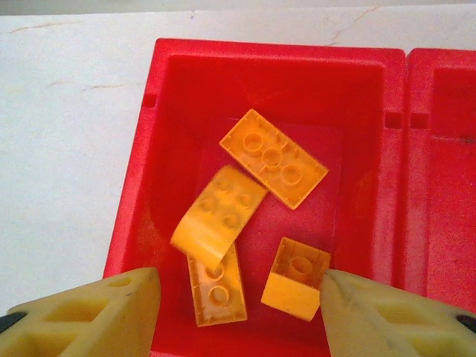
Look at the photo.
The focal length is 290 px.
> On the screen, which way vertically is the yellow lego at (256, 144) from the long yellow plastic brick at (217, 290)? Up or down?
up
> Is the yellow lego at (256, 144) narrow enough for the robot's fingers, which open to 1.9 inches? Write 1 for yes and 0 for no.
1
